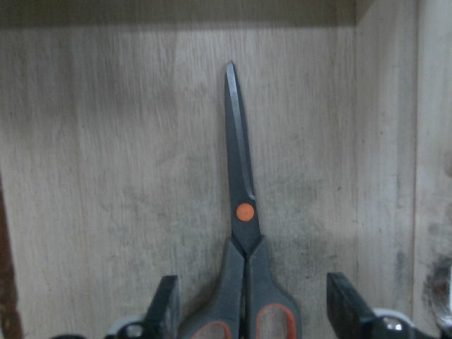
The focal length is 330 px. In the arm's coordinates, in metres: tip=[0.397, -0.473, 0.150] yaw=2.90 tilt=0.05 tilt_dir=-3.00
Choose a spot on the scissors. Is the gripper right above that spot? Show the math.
Scissors: at (247, 286)
Going straight down, the gripper lands at: (247, 270)
Offset right in the picture ~ 0.000 m
Offset up in the picture ~ -0.010 m
Picture right, in the arm's axes = (cos(yaw), sin(yaw)) = (cos(2.90), sin(2.90)) = (-0.971, 0.239)
Picture up, in the arm's axes = (-sin(yaw), cos(yaw)) = (-0.239, -0.971)
Move = offset right * picture right + offset up * picture up = 0.000 * (-0.971, 0.239) + (-0.010) * (-0.239, -0.971) = (0.002, 0.010) m
Goal = tip + move = (0.397, -0.473) + (0.002, 0.010) = (0.399, -0.463) m
Distance to move = sqrt(0.002**2 + 0.010**2) = 0.010 m
Lined up (within 0.02 m)? 0.010 < 0.02, so yes
